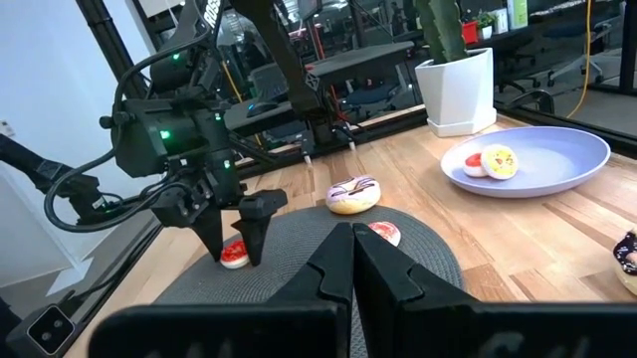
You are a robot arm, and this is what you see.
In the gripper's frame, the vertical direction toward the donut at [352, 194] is down.
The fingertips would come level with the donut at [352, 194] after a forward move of 33.5 centimetres.
